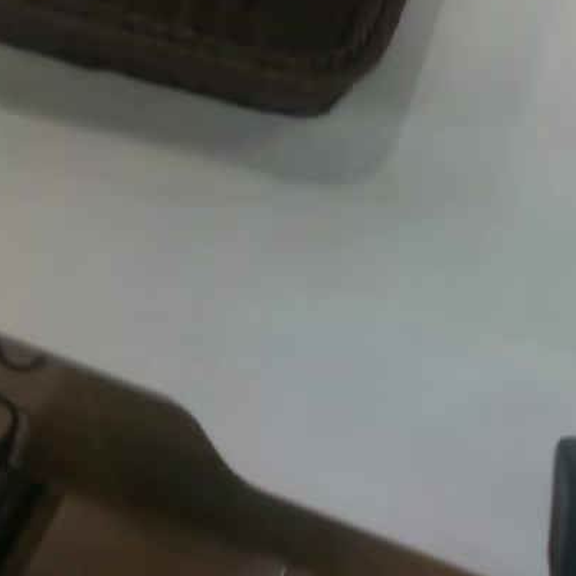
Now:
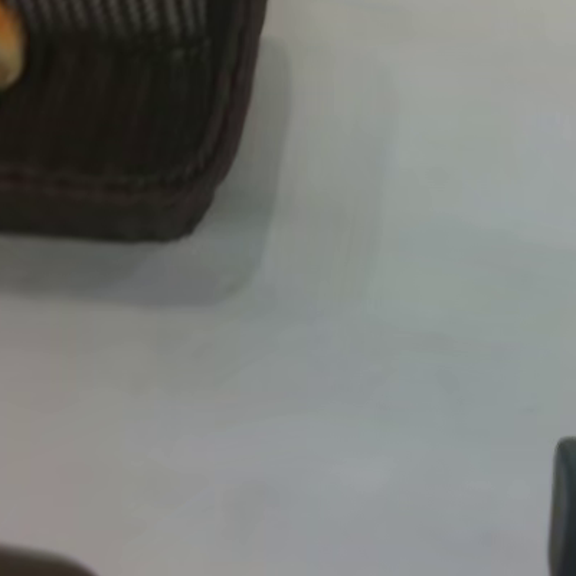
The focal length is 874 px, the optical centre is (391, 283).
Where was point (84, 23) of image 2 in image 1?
out of view
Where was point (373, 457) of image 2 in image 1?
[472, 366]
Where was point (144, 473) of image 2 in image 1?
[253, 341]
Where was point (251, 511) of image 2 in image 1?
[347, 396]
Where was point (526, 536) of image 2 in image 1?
out of view
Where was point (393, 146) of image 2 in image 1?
[544, 51]
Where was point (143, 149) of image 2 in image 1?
[291, 18]
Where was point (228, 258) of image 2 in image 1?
[359, 144]
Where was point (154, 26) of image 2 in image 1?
out of view
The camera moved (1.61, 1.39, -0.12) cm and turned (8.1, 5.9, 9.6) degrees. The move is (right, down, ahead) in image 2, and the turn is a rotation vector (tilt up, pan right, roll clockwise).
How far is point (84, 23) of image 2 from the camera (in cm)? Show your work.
In image 1: out of view, so can't triangulate
Depth: about 54.1 cm
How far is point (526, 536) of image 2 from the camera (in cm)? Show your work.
In image 1: out of view, so can't triangulate
Depth: about 42.6 cm
